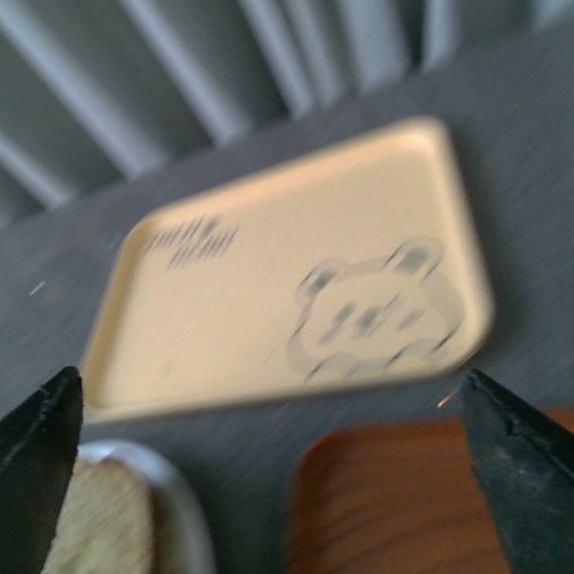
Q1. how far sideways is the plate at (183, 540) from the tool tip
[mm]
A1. left by 32

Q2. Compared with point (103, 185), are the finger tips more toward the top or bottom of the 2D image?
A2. bottom

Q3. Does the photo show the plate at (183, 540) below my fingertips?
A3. yes

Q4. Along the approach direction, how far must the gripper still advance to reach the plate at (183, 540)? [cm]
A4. 8.5

